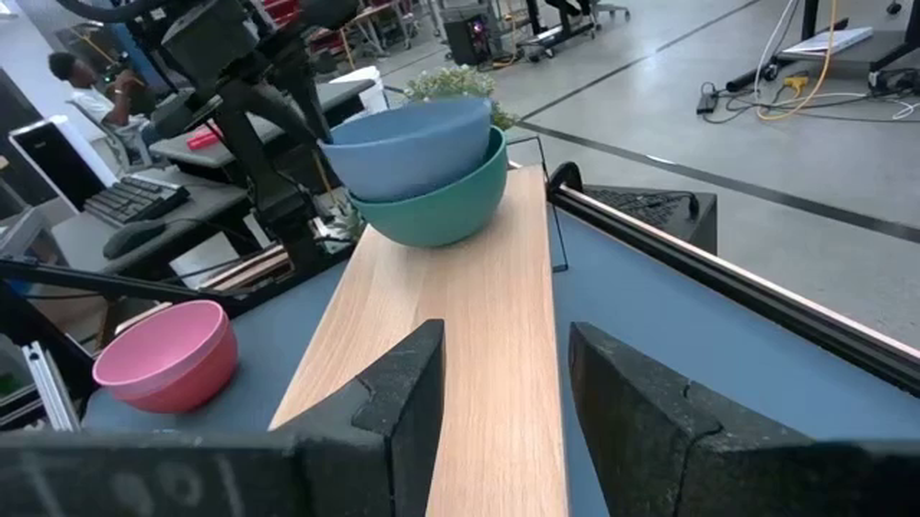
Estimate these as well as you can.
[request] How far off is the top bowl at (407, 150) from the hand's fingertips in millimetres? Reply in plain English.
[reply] Something like 279mm.
